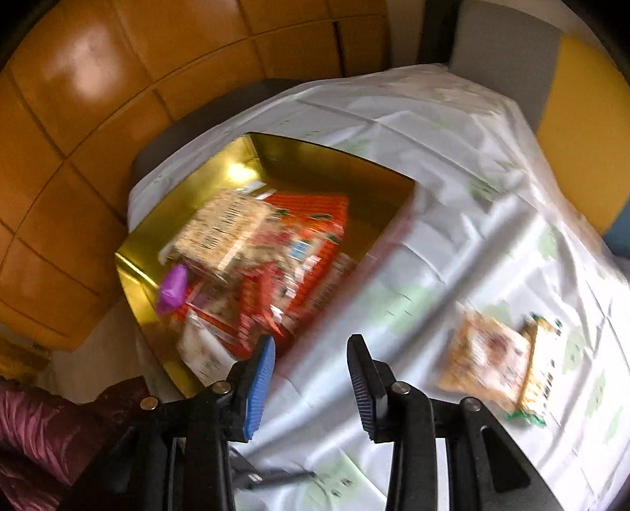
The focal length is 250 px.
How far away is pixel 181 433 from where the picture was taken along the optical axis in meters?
0.055

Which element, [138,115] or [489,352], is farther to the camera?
[138,115]

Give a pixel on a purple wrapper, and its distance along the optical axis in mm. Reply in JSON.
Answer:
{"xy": [173, 287], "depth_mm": 228}

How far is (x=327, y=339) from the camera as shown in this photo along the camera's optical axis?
7.77 inches

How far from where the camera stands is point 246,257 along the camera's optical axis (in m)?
0.228

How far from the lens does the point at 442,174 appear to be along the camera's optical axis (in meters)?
0.273

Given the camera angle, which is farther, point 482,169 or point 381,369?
point 482,169

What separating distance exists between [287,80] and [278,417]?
808mm

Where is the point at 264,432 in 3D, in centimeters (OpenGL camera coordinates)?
(-4.2, -14.7, -16.5)

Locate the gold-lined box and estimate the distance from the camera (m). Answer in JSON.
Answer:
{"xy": [252, 163], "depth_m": 0.344}

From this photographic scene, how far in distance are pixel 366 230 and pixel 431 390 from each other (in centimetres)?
16.4

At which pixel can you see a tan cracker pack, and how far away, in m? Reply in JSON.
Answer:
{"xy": [223, 227], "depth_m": 0.248}

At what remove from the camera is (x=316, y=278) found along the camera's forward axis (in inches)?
8.91

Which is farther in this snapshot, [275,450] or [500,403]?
[275,450]

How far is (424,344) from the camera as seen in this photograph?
17.5 centimetres

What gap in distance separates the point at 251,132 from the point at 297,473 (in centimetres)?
40.7

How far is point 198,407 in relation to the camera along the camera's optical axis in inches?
2.37

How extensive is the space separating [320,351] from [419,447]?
15.2 cm

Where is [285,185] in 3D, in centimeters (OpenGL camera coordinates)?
(-3.8, 9.1, -31.0)

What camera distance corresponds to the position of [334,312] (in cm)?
20.2
